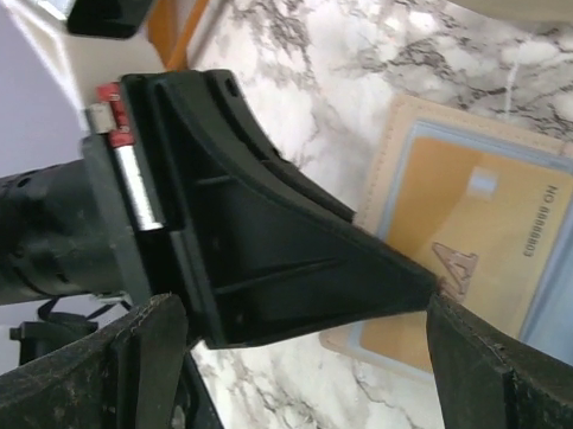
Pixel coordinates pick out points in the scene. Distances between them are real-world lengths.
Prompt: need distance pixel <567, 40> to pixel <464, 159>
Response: The distance is about 5.5 centimeters.

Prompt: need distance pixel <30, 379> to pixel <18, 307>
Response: The distance is about 42.6 centimeters.

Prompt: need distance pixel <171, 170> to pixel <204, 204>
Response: The distance is about 1.7 centimeters.

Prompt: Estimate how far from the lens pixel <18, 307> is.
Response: Estimated at 46.2 centimeters.

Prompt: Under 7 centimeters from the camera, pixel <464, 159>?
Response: No.

